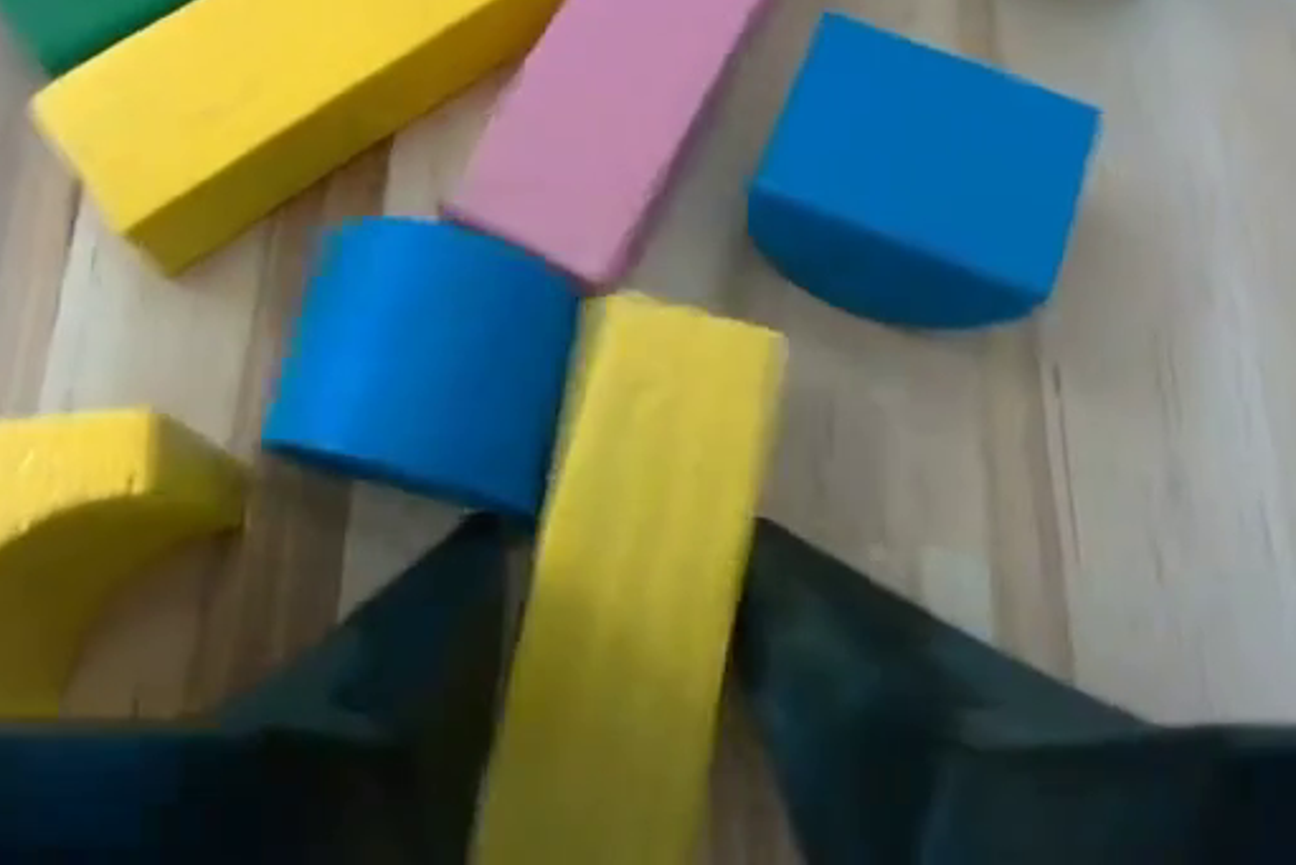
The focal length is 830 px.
Would taping a card over the left half of the image leave the blue block at pixel (x=919, y=178) mostly uncovered? yes
If a tool must reach the yellow bar block at pixel (x=604, y=747) from the side not facing the blue block at pixel (x=919, y=178), is that left or right, from the camera's view? left
